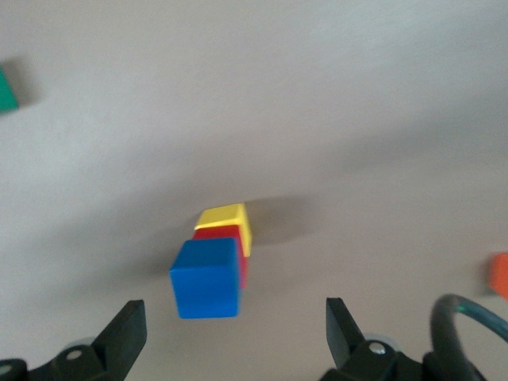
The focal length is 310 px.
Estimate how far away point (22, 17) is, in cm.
32.2
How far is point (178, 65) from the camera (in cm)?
32.9
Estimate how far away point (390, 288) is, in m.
0.409
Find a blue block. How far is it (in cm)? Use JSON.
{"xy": [203, 271], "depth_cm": 24.7}
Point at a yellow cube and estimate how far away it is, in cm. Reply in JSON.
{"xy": [228, 214], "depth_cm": 35.7}
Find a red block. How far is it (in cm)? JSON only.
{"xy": [232, 230], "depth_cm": 32.1}
